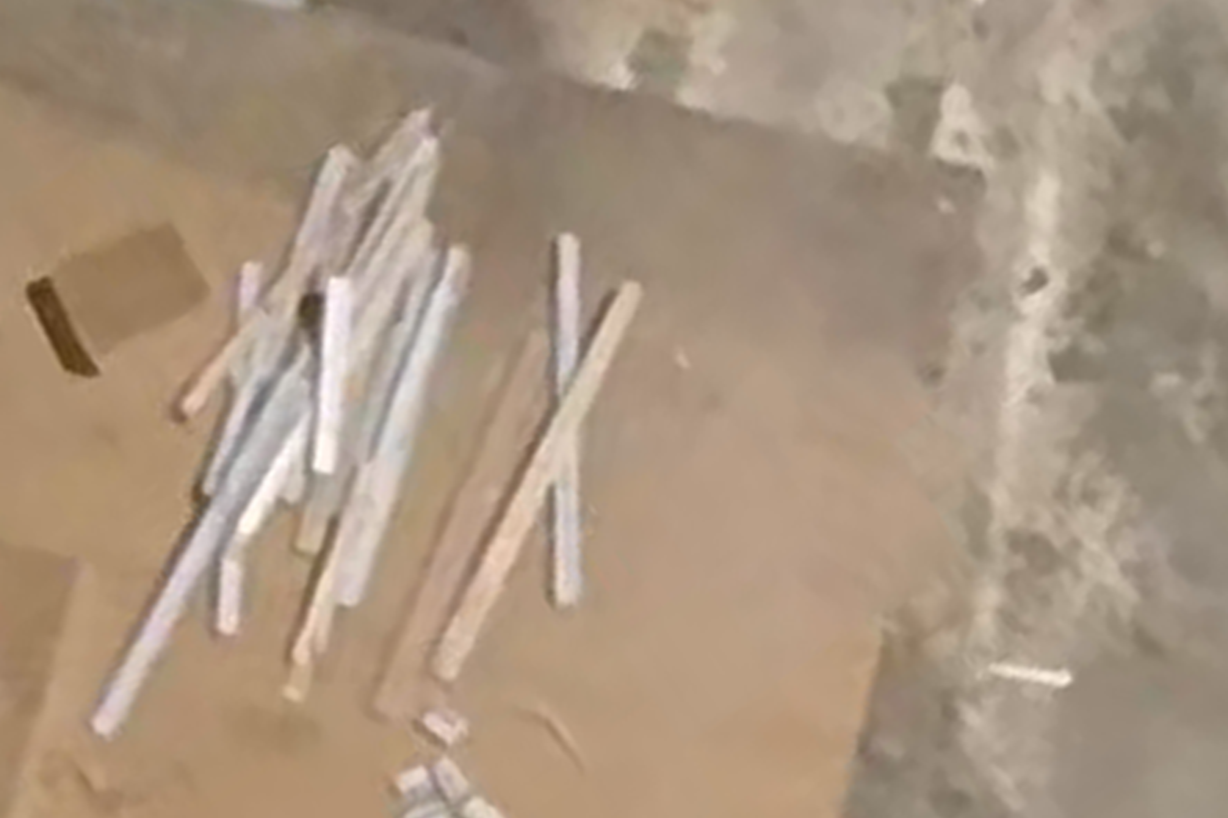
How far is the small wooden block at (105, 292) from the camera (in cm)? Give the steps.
Opposite edges: (42, 339), (190, 253)
Actual span ≈ 4.7 cm
Span in the image = √((190 − 42)² + (339 − 253)²) = 171 px
Focal length ≈ 2190 px
Depth = focal length × actual span ÷ span in the image = 2190 × 4.7 ÷ 171 = 60.2 cm
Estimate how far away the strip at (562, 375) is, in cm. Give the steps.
Opposite edges: (567, 231), (565, 611)
Actual span ≈ 10.6 cm
Span in the image = √((567 − 565)² + (611 − 231)²) = 380 px
Depth = focal length × actual span ÷ span in the image = 2190 × 10.6 ÷ 380 = 61.1 cm
